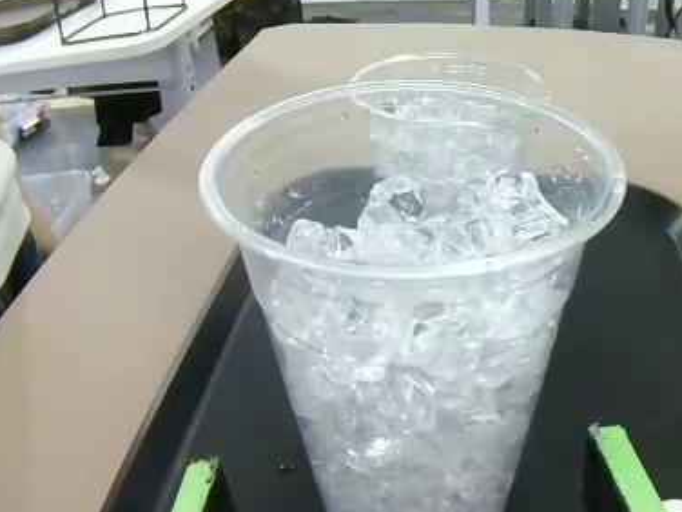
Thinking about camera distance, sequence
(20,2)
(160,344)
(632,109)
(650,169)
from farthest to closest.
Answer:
(20,2)
(632,109)
(650,169)
(160,344)

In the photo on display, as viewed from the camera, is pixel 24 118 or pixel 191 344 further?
pixel 24 118

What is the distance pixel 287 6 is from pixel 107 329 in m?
2.142

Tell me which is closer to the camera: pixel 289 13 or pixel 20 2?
pixel 20 2

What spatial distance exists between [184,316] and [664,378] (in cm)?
24.0

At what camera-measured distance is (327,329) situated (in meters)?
0.124

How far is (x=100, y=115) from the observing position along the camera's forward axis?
7.511 feet

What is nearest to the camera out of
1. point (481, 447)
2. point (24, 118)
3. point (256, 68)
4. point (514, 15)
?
point (481, 447)

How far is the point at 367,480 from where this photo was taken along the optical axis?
15.8cm

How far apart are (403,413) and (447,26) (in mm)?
682

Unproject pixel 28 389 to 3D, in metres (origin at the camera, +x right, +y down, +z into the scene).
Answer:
(-0.156, 0.064, 0.297)

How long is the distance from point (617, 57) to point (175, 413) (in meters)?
0.593

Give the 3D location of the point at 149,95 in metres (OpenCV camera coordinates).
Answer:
(-0.732, -0.604, 2.370)

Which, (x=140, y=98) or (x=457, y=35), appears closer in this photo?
(x=457, y=35)

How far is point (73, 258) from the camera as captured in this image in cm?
38.6

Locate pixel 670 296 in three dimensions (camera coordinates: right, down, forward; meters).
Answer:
(0.174, 0.021, 0.317)

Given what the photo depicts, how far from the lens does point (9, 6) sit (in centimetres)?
104.2

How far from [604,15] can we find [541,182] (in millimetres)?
2987

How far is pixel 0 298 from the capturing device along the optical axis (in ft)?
1.414

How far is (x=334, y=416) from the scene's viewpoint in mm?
145

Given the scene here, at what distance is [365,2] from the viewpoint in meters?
4.013

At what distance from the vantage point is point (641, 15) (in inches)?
82.87

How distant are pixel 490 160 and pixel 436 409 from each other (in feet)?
0.232
